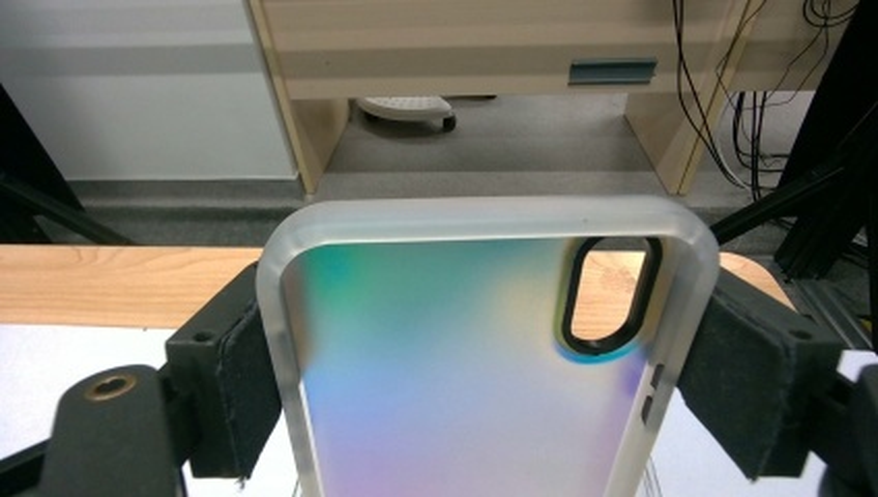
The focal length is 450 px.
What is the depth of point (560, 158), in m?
1.60
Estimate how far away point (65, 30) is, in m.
1.17
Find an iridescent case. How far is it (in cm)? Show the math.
Pixel: (450, 398)
Opposite edges: (270, 346), (688, 346)
Size in the image = 688 - 270 = 418 px
Actual size ≈ 7.1 cm
Depth = focal length × actual size / size in the image = 450 × 7.1 / 418 = 7.6 cm
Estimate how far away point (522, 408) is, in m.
0.09
